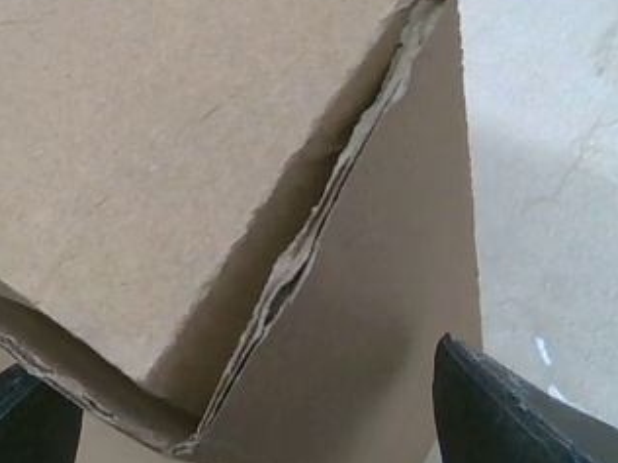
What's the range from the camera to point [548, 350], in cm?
24.8cm
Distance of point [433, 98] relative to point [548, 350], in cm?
16.9cm
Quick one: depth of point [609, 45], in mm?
287mm
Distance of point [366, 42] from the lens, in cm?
8.8cm
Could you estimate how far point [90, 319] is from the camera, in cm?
8.4cm
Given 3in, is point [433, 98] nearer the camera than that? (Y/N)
N
